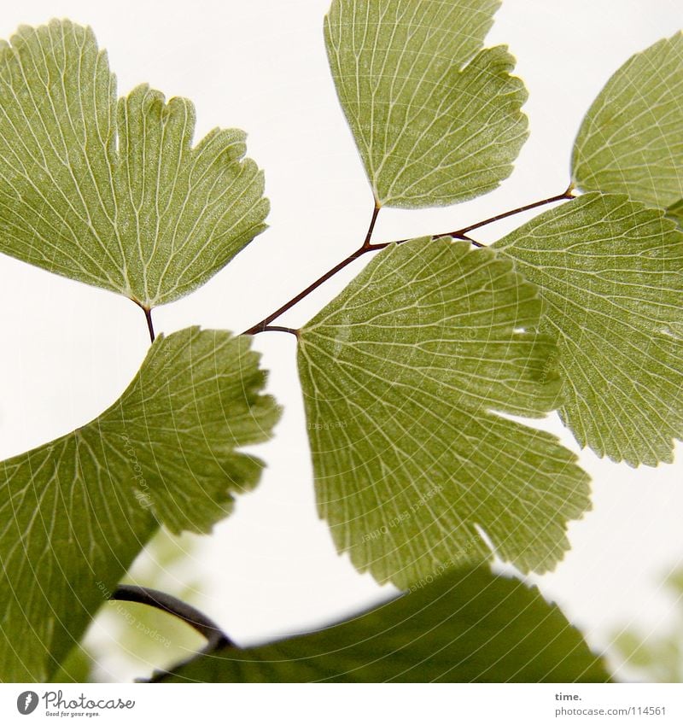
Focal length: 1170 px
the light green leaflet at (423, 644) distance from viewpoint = 2 inches
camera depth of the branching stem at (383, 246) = 2 inches
